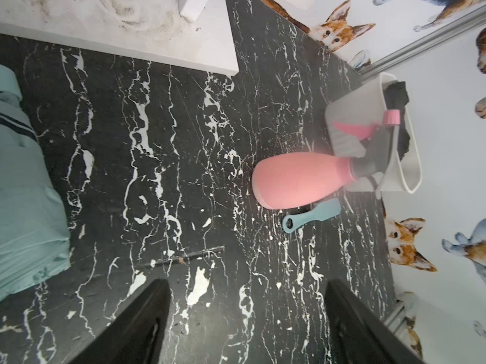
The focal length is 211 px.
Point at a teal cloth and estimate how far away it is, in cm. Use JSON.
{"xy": [3, 200], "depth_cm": 13.9}
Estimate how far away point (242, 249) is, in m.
0.312
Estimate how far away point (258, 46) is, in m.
0.404
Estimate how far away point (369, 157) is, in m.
0.234
